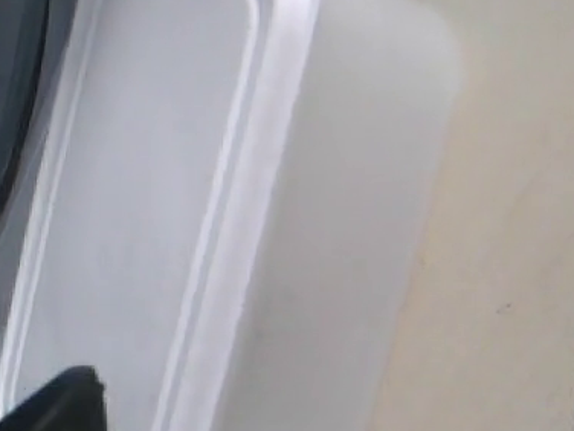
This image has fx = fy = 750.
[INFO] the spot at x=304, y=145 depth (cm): 16.3
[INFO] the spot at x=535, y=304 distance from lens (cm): 16.9
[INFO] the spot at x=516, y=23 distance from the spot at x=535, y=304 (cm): 7.0
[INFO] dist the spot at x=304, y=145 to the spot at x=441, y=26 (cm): 6.6
